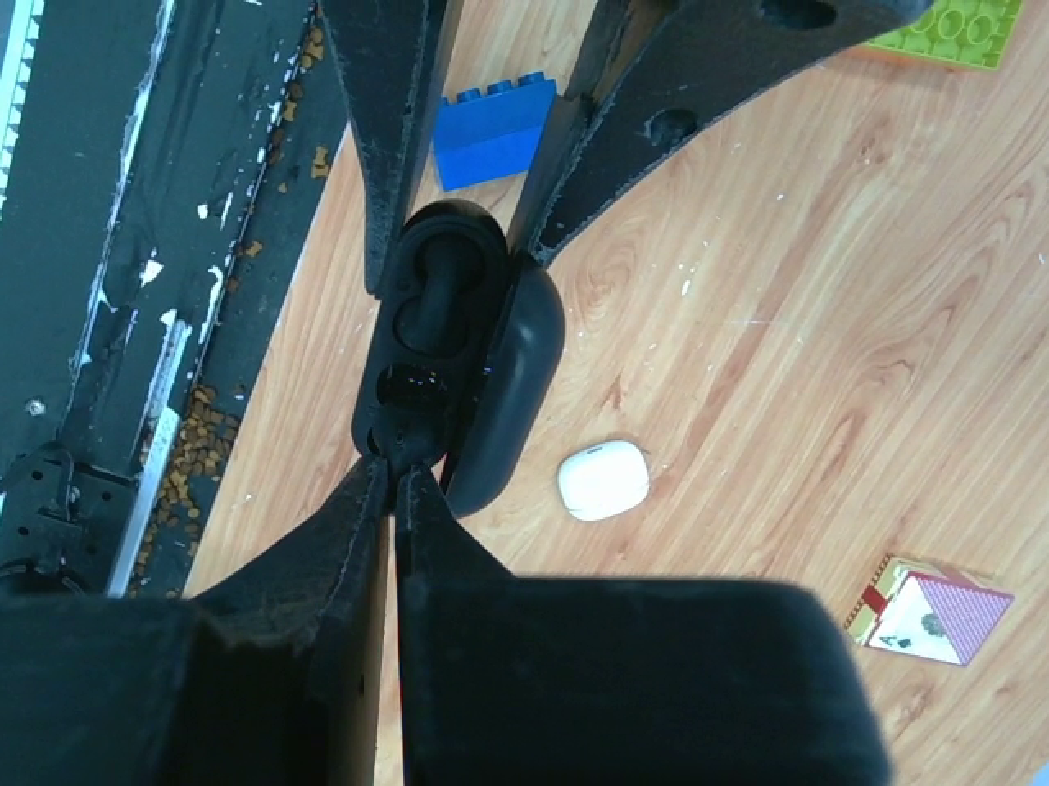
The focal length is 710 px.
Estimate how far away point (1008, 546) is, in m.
0.494
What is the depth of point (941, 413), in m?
0.451
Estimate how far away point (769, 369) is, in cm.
43.0
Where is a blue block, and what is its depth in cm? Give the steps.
Pixel: (489, 126)
Opposite edges: (486, 90), (509, 174)
Size in pixels = sqrt((509 - 486)^2 + (174 - 90)^2) = 87 px
Actual size ≈ 4.0 cm
Depth = focal length * actual size / size in pixels = 710 * 4.0 / 87 = 32.6 cm
